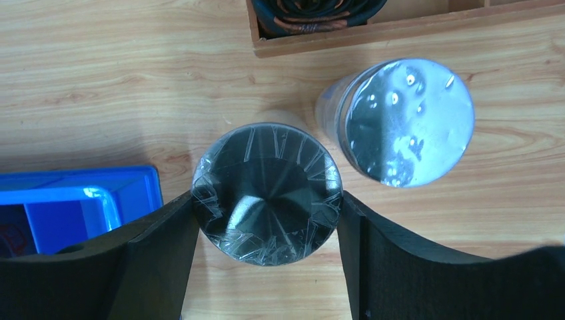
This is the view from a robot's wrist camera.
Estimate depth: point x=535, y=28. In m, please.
0.249 m.
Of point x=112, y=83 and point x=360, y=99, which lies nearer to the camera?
Point x=360, y=99.
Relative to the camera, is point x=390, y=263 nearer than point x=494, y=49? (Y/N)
Y.
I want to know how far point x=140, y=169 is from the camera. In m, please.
0.274 m.
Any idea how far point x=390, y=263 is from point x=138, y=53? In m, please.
0.280 m.
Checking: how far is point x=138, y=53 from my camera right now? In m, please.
0.266 m.
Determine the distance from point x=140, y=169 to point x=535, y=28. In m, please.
0.380 m.
